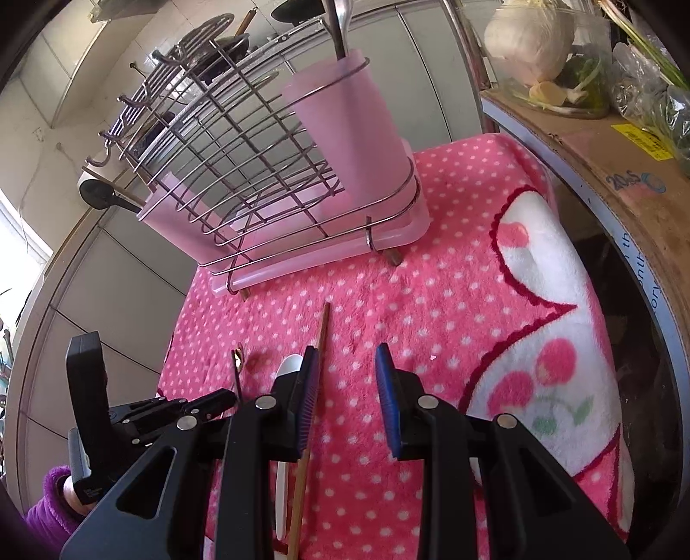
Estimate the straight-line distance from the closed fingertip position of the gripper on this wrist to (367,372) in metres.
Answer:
0.068

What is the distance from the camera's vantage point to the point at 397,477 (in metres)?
0.136

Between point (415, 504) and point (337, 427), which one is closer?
point (415, 504)

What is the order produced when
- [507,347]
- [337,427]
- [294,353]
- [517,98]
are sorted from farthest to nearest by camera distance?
[517,98], [294,353], [337,427], [507,347]

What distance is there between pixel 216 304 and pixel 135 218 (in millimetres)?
846

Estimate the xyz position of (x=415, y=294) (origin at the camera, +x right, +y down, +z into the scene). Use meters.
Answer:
(0.054, 0.007, 0.208)

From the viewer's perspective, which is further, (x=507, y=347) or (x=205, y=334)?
(x=205, y=334)

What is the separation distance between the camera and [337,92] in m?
0.124

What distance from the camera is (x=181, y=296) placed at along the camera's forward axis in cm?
94.9

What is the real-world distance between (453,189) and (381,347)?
205 millimetres

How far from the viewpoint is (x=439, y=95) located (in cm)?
69.4

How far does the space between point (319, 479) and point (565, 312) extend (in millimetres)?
208

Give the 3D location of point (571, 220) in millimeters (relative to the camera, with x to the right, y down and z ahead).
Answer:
(319, -94, 268)

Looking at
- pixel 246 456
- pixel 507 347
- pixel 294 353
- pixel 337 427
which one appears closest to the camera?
pixel 246 456

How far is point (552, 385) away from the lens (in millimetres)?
120

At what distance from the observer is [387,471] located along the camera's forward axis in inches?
5.59

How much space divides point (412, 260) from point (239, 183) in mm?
982

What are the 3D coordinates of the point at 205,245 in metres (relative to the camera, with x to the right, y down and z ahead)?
(-0.158, -0.046, 0.263)

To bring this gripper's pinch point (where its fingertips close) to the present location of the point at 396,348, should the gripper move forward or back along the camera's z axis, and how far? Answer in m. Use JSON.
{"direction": "forward", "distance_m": 0.059}

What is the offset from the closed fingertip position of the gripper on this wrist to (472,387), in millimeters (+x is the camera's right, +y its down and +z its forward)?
(80, 29, 19)

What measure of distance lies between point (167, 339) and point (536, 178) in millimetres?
1141

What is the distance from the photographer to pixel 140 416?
151mm

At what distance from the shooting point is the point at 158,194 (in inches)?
7.91

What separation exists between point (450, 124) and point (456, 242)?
2.764ft

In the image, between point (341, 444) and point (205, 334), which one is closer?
point (341, 444)

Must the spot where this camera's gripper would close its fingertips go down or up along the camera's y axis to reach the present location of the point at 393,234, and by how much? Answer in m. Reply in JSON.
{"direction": "up", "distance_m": 0.079}

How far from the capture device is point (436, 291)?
198 millimetres
